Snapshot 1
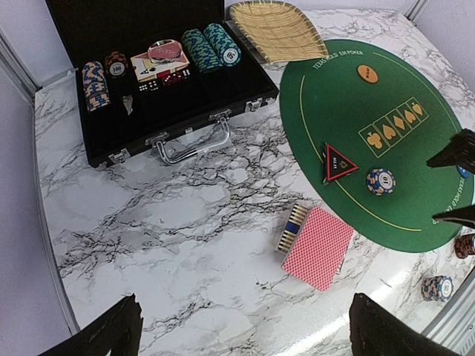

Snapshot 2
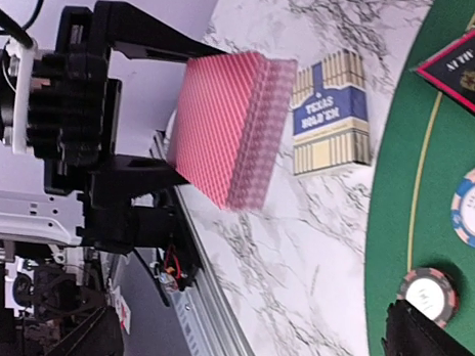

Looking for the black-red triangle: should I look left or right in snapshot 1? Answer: right
